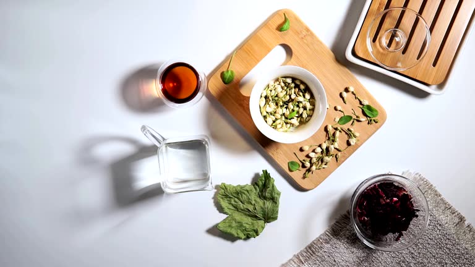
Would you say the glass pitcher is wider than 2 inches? Yes
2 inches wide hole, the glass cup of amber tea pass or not No
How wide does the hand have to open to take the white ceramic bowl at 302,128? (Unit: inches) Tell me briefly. That'd be about 4.4 inches.
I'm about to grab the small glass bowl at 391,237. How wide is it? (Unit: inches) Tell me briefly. Roughly 4.7 inches.
